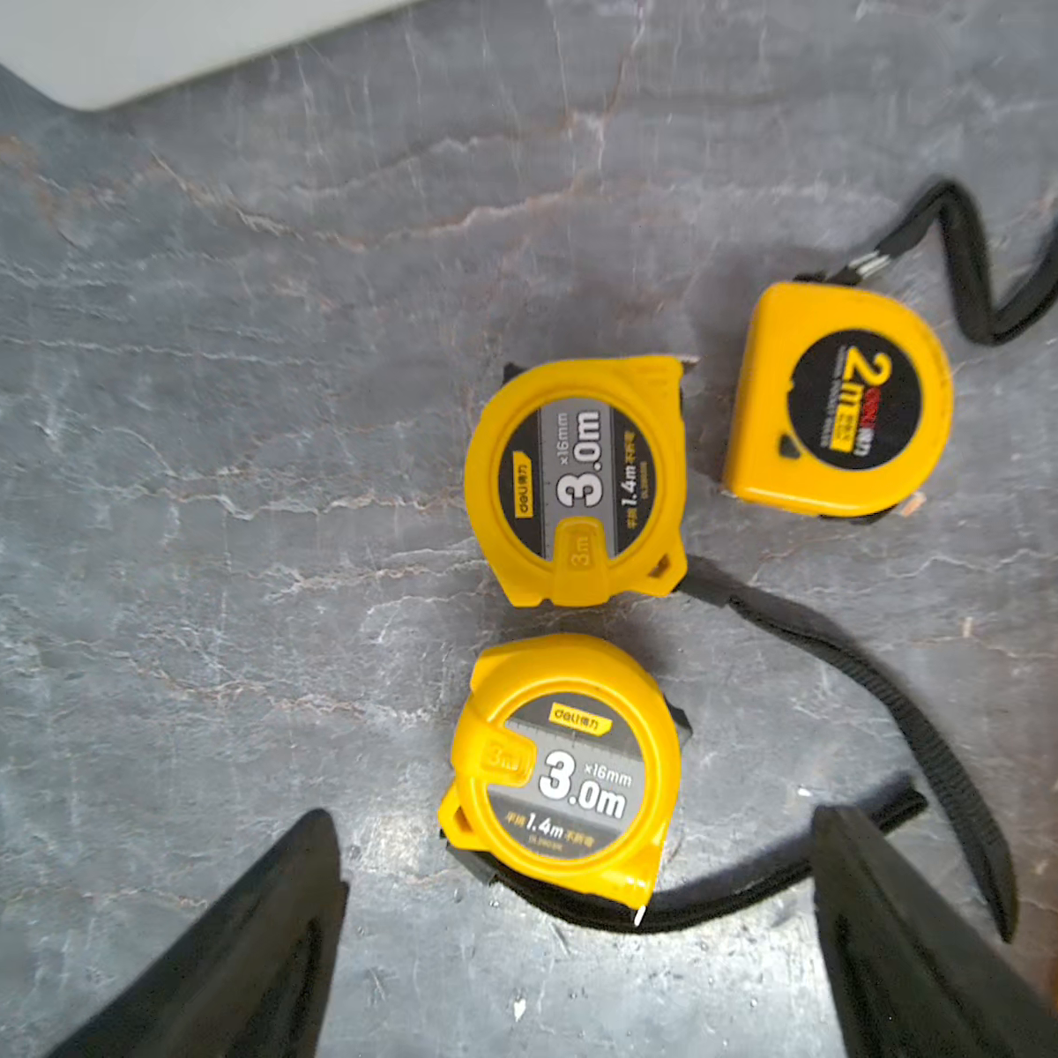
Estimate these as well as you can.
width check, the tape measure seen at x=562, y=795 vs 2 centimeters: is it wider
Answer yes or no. yes
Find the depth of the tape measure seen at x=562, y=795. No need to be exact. 15 centimeters
